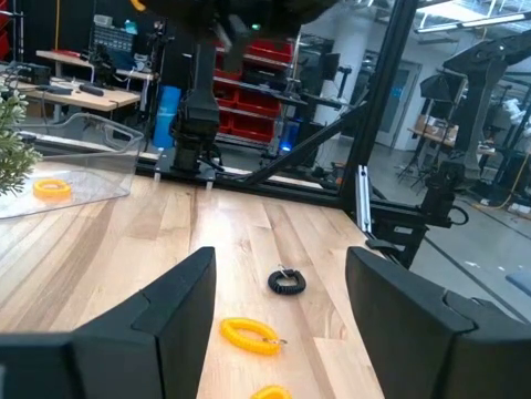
For the fingers to point straight at the black spring keychain located at 285,273, how much horizontal and vertical travel is needed?
Right 1.4 in and down 7.8 in
I need the approach-axis distance from the fingertips to the black spring keychain located at 285,273.
12.7 in
